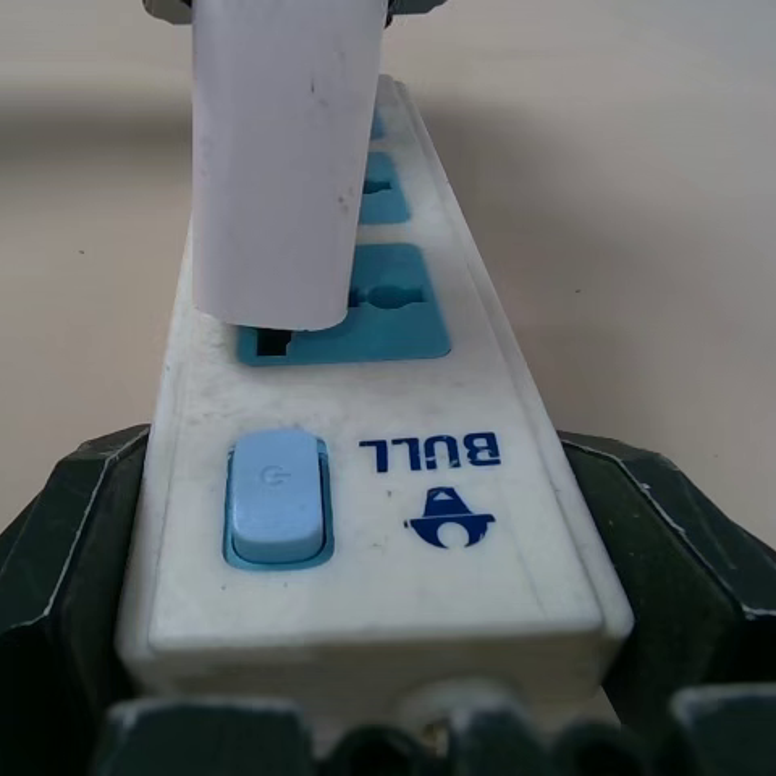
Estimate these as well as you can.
Using depth, how far is the blue-grey switch located at column 277, row 469 from the power strip located at column 468, row 573?

Roughly 0.024 metres

Width of the blue-grey switch please.

Roughly 0.011 metres

